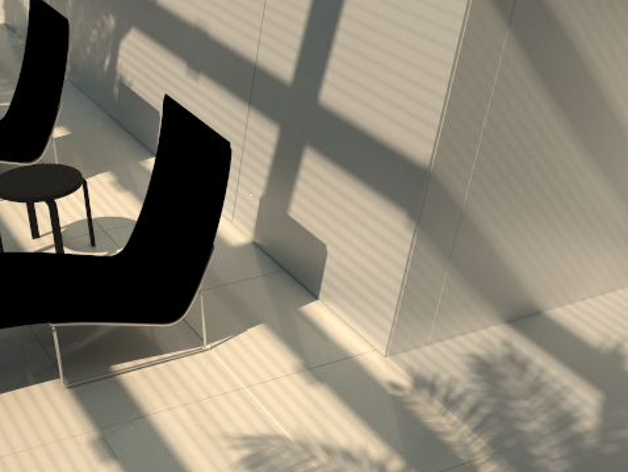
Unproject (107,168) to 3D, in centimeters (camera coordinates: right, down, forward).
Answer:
(-156, -49, 888)

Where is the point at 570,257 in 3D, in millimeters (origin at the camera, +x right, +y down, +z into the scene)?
(1468, 128, 6683)

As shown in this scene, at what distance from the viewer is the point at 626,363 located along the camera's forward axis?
622 centimetres

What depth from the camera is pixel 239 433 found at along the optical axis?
18.6ft

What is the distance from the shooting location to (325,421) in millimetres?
5745

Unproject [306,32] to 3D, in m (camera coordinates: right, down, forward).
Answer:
(-0.04, -1.15, 7.04)

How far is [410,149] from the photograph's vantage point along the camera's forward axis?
241 inches

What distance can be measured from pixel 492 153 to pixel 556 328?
114 centimetres

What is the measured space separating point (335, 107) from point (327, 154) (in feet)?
0.88

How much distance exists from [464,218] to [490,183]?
0.22 m

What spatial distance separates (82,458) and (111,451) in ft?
0.47

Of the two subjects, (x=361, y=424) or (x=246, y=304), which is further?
(x=246, y=304)

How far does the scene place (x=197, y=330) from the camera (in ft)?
21.7

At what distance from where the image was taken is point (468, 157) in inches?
239

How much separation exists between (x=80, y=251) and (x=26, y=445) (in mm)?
2199

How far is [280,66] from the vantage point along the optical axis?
733 centimetres

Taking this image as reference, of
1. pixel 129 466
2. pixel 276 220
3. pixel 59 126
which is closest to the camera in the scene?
pixel 129 466

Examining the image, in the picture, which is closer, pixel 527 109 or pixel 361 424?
pixel 361 424

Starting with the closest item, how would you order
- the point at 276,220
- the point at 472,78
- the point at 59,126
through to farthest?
the point at 472,78
the point at 276,220
the point at 59,126

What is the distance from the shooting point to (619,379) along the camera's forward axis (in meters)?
6.07

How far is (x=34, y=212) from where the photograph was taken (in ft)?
25.3

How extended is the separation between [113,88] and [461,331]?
4.51 m

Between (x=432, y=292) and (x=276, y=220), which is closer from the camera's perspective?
(x=432, y=292)
